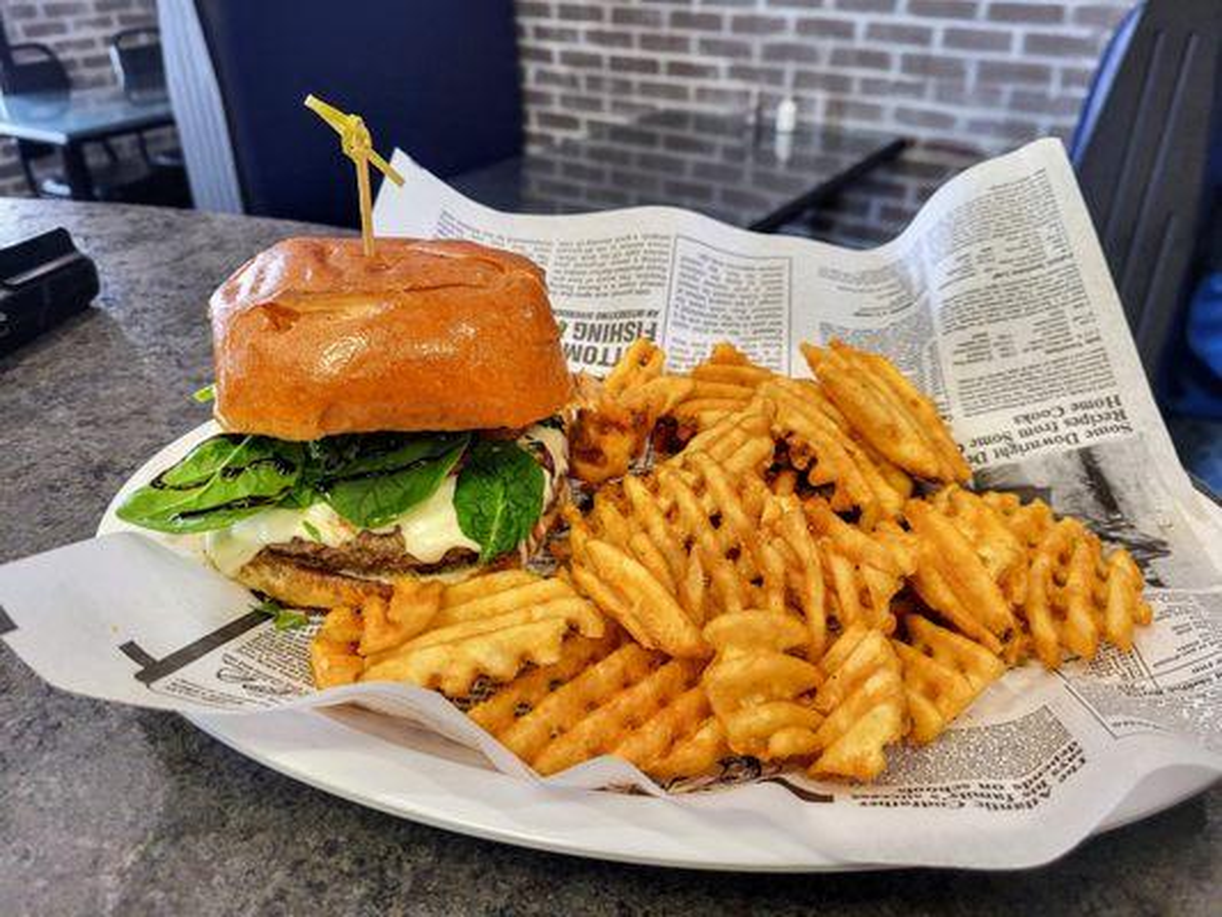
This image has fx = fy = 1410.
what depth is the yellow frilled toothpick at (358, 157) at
41 cm
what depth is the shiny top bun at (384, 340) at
41 cm
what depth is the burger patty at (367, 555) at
42 cm
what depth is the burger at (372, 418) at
42 cm
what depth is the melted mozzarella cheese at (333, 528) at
42 cm
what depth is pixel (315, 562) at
43 cm
